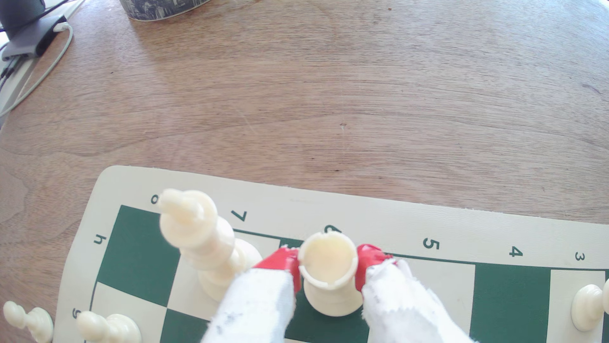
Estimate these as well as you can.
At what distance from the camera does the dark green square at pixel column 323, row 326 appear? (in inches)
approx. 5 inches
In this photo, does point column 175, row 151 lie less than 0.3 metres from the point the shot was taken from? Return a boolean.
true
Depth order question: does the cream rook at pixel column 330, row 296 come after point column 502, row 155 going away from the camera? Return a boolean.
false
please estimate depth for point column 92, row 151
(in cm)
approx. 17 centimetres
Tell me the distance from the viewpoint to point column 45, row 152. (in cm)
approx. 17 centimetres
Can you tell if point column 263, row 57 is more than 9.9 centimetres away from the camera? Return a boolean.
true
